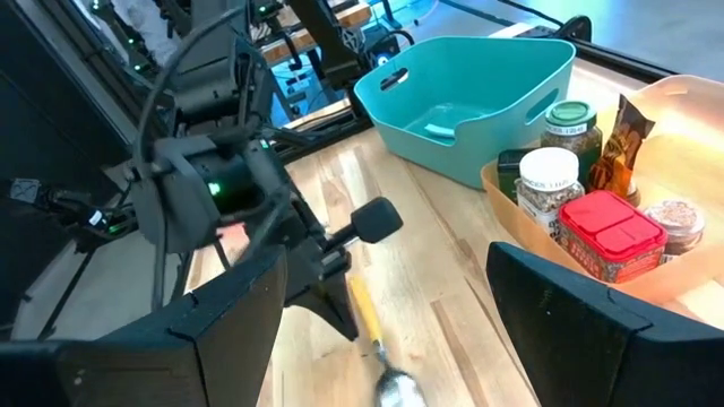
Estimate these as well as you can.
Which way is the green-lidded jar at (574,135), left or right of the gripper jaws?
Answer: Pretty sure it's right.
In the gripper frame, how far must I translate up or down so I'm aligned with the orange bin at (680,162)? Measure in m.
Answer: The gripper should go 0.043 metres down.
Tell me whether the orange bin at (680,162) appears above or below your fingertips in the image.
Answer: In the image, the orange bin at (680,162) is above the fingertips.
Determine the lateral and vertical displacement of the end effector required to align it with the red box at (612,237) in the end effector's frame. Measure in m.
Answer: Go 0.173 metres to the right and 0.063 metres down.
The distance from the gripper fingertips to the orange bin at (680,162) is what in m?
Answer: approx 0.443 metres
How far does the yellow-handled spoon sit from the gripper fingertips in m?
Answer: 0.262 metres in a straight line.
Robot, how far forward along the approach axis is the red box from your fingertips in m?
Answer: Approx. 0.144 metres.
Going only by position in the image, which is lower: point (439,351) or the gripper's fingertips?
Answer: Point (439,351) is lower in the image.
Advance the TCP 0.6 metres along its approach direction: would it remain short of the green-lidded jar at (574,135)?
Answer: Nope.
